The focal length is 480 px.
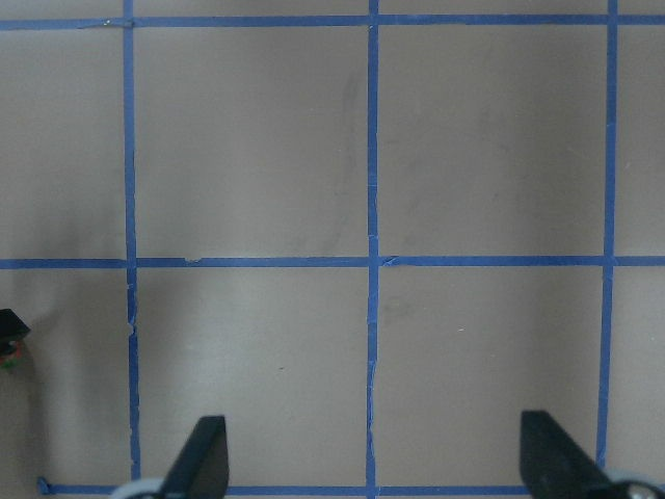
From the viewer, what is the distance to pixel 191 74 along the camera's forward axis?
0.478 meters

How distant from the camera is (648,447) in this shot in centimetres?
49.3

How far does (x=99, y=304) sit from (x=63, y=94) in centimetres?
21.3

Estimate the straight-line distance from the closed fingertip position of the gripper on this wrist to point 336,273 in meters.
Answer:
0.328

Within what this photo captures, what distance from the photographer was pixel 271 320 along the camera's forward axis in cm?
48.9

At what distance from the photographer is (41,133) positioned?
0.481 metres

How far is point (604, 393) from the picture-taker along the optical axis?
490 mm

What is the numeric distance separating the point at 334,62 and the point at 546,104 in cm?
21.4

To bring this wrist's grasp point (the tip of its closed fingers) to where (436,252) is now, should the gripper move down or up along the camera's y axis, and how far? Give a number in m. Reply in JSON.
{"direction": "up", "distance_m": 0.057}

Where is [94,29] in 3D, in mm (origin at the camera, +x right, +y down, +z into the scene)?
(-238, -220, 476)

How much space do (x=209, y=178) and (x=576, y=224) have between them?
37.0 centimetres

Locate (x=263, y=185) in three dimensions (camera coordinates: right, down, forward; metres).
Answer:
(-0.070, -0.066, 0.482)

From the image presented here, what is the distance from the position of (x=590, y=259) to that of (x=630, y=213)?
60 millimetres

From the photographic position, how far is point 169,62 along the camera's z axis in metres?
0.477

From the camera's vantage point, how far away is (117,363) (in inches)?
19.33

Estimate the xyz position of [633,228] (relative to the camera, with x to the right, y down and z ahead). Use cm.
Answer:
(30.0, -2.3, 48.1)

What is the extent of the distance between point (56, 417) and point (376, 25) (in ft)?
1.679

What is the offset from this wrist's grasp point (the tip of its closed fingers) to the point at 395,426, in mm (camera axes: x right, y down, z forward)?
(51, 122, 333)

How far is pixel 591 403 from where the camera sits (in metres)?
0.491

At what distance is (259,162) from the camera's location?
0.481 m

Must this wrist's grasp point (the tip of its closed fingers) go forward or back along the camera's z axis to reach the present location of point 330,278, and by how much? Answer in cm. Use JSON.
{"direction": "forward", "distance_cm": 32.6}

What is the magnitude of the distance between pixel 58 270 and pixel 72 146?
4.97 inches
